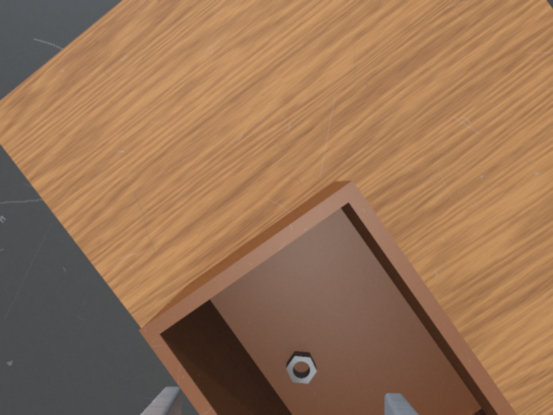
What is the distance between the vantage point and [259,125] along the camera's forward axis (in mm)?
210

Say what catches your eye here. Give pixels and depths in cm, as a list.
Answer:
- nut [300,375]: 20.9 cm
- bin [322,319]: 21.0 cm

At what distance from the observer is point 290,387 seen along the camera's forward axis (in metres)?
0.213

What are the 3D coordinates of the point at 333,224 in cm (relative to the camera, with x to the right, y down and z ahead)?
(2.8, 0.8, 20.8)

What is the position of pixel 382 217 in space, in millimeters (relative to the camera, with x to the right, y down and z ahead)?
(52, 5, 209)

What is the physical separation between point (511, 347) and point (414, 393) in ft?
0.174

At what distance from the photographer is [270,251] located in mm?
144

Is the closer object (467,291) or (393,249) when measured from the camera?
(393,249)

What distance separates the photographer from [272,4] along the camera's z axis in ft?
0.676

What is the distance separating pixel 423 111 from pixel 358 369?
130mm

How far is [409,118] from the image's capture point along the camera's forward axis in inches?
8.11

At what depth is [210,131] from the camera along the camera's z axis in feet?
0.692

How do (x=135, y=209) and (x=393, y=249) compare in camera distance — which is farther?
(x=135, y=209)

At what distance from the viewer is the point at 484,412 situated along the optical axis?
0.206 metres

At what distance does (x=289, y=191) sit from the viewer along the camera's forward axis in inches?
8.29

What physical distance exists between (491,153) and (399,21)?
7.7 centimetres

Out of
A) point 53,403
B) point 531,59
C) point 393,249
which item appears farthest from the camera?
point 53,403

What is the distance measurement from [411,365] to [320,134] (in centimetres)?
12.1
